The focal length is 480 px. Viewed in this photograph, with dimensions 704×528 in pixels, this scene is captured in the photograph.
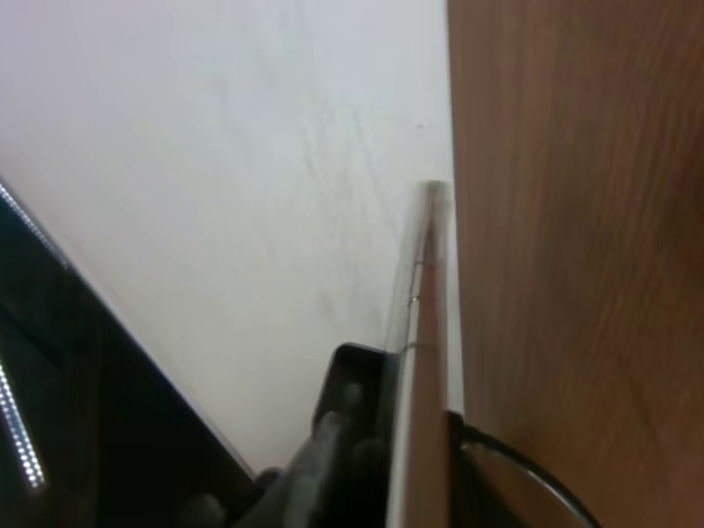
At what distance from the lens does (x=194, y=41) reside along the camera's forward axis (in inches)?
14.44

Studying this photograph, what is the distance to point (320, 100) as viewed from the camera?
16.64 inches

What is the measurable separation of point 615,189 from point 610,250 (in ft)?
0.149

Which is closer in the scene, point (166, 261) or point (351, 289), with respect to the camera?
point (166, 261)

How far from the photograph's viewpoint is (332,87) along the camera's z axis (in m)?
0.419

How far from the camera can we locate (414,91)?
17.52 inches

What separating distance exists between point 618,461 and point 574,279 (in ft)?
0.561

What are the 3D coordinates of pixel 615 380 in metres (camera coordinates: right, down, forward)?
(0.207, 0.092, 0.357)

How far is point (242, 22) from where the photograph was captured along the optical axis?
1.205 ft

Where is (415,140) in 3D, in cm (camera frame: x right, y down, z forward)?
(6.5, -12.5, 47.8)

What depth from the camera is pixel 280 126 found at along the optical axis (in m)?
0.428

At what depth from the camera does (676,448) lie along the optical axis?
31.2 cm

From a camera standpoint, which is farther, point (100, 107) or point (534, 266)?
point (534, 266)

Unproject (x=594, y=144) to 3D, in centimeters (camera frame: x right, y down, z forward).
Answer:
(15.4, -7.6, 28.9)

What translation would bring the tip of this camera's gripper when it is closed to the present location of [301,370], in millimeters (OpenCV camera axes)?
(-74, 109, 556)

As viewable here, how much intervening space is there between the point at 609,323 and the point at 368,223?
0.269 m

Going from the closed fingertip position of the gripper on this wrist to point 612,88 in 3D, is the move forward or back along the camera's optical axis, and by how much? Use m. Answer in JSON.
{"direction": "forward", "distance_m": 0.164}

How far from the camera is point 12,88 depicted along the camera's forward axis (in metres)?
0.370

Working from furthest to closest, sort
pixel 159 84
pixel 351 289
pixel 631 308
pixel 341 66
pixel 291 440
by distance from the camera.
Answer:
1. pixel 291 440
2. pixel 351 289
3. pixel 341 66
4. pixel 159 84
5. pixel 631 308

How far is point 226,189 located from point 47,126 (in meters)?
0.142

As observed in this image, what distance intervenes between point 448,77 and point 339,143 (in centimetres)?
12.1

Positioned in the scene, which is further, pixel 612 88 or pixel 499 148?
pixel 499 148

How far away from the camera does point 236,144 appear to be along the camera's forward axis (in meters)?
0.426

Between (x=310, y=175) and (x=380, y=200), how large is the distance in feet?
0.282

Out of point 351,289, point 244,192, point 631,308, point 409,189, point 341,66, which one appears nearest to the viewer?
point 631,308

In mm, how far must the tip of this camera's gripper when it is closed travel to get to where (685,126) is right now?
226

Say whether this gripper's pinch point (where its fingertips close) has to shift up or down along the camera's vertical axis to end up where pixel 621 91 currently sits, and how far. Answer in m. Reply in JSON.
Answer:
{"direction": "up", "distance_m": 0.131}
